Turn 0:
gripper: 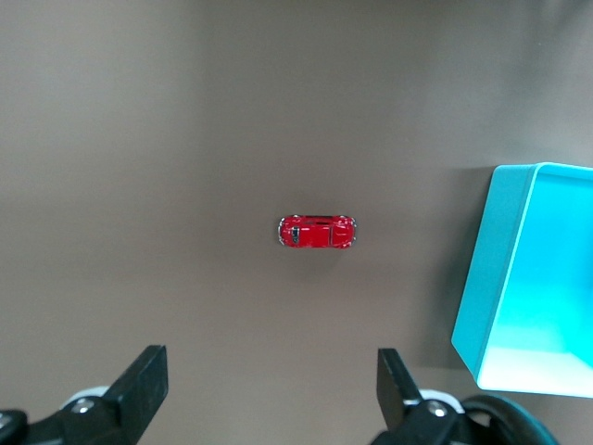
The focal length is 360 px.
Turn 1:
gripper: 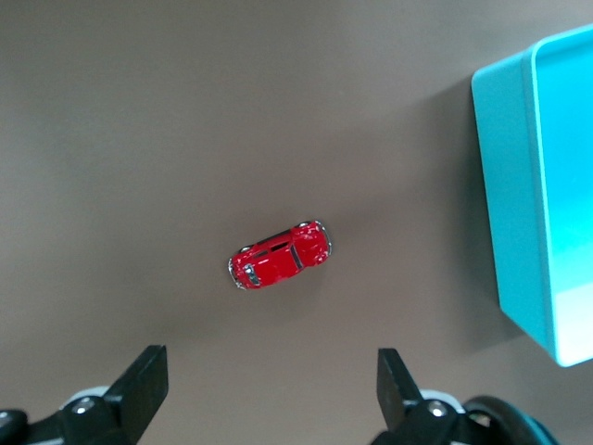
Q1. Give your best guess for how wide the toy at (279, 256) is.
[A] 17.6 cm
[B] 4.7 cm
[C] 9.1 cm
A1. B

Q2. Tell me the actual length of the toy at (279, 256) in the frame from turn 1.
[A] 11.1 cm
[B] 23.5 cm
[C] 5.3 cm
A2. A

